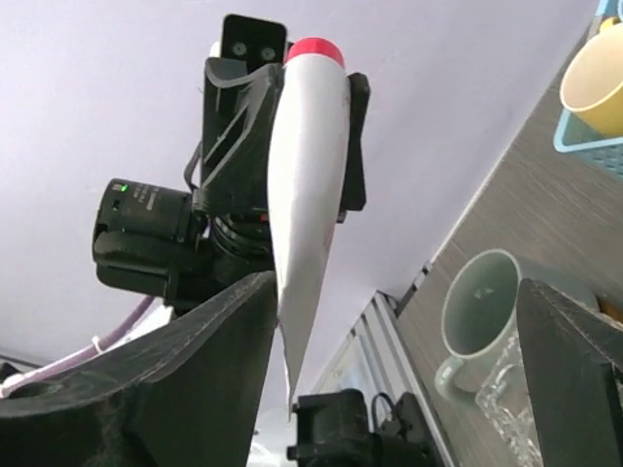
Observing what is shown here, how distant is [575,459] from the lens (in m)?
0.094

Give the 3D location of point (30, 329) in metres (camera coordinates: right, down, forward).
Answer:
(-0.362, 0.126, 0.805)

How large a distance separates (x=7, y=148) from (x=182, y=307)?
1.397 feet

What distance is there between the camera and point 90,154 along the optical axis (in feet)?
2.349

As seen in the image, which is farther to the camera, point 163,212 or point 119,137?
point 119,137

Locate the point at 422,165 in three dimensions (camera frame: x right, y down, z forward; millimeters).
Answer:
(154, -94, 766)

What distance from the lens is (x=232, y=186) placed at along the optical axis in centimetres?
27.3

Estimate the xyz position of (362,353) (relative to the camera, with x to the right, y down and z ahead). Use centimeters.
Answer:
(7.5, 17.1, 80.5)

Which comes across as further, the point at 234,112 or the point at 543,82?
the point at 543,82

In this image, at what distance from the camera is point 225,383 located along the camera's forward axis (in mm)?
114

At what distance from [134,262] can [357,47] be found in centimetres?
43.1

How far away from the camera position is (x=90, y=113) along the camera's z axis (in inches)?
27.37

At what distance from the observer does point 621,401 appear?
7.4 centimetres

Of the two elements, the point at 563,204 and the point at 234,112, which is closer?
the point at 234,112

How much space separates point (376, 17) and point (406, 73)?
0.079 m

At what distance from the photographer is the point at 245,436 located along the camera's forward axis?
0.128m

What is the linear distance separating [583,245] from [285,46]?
0.324 meters

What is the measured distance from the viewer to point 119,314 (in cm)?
80.9

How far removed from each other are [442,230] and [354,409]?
35.8cm

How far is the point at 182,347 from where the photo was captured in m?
0.099

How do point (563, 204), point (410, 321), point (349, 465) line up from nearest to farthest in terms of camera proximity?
point (349, 465), point (563, 204), point (410, 321)

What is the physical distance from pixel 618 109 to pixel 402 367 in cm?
41.5

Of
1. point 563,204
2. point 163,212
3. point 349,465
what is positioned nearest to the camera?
point 163,212
